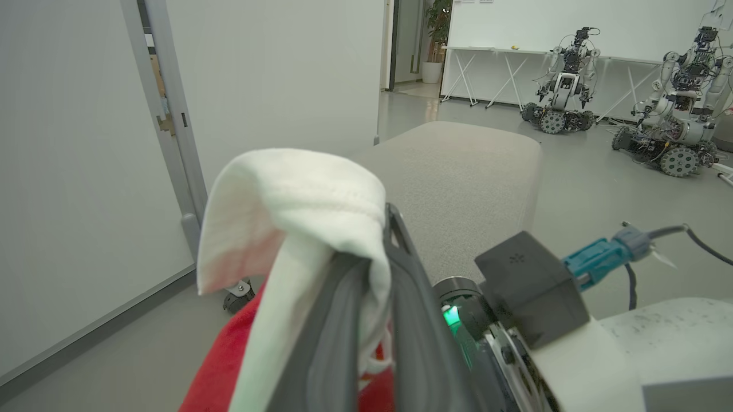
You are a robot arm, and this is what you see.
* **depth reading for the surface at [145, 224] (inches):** 26.4
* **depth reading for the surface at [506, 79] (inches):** 124.3
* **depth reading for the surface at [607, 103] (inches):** 106.3
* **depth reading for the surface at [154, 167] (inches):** 25.9
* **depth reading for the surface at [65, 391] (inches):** 21.5
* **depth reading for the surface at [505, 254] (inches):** 4.5
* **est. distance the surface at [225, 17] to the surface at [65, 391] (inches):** 36.4
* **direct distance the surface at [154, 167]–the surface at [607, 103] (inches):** 144.3
